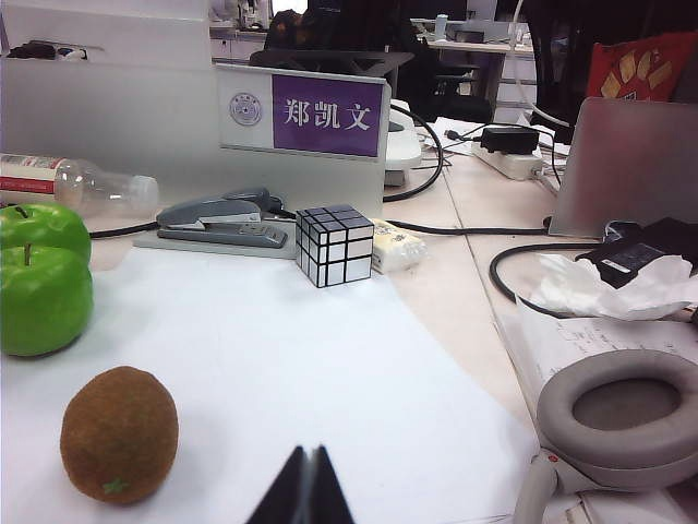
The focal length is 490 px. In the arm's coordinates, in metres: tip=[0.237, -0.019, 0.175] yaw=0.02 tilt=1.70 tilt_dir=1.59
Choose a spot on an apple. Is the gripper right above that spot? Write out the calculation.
Apple: pixel (47, 278)
Spot straight below the gripper: below the picture
Gap right in the picture ≈ -0.200 m
Gap up in the picture ≈ 0.229 m
Picture right, in the arm's axes = (cos(yaw), sin(yaw)) = (cos(0.02), sin(0.02)) = (1.000, 0.020)
Picture up, in the arm's axes = (-sin(yaw), cos(yaw)) = (-0.020, 1.000)
Move = gap right · picture right + gap up · picture up = -0.200 · (1.000, 0.020) + 0.229 · (-0.020, 1.000) = (-0.205, 0.225) m
Target = tip + move = (0.237, -0.019) + (-0.205, 0.225) = (0.032, 0.206) m
Distance to move = √((-0.205)² + 0.225²) = 0.304 m
Lined up (within 0.02 m)? 0.304 ≥ 0.02, so no
